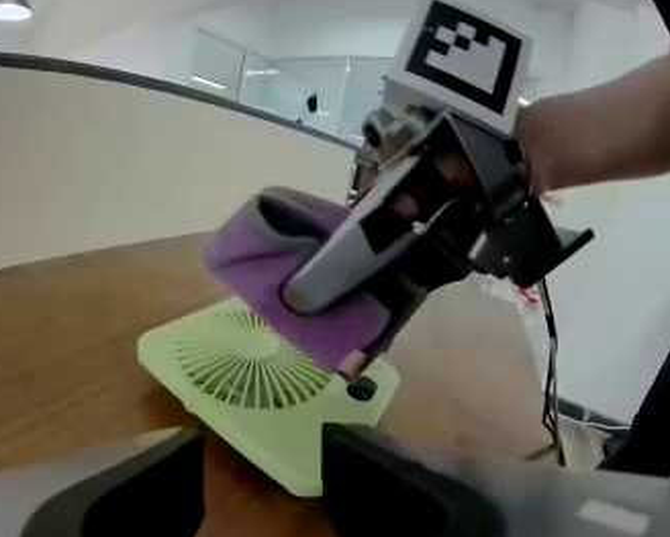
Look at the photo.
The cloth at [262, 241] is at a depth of 15.0 centimetres.
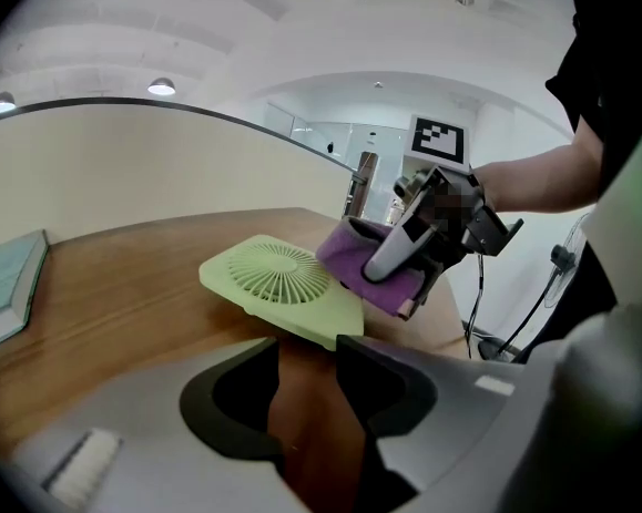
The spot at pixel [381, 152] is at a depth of 320.0 centimetres.
